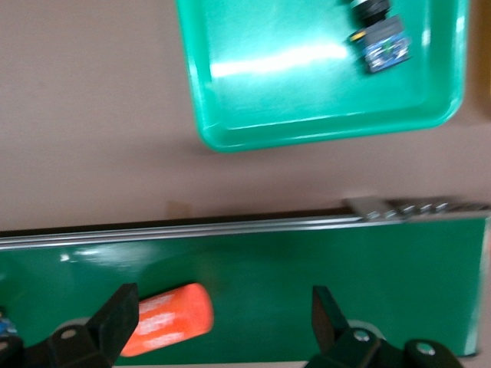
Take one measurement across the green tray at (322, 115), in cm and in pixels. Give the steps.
Real size ≈ 25.7 cm
Opposite edges: (188, 76), (465, 76)
Size in the image = 465 - 188 = 277 px
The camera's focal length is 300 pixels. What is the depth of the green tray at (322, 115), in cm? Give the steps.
Depth = focal length · real size / size in the image = 300 · 25.7 / 277 = 27.8 cm
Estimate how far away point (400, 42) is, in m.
0.26
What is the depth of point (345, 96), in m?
0.30
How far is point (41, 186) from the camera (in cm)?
34.9
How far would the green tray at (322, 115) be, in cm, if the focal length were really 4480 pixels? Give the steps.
Depth = focal length · real size / size in the image = 4480 · 25.7 / 277 = 415.7 cm
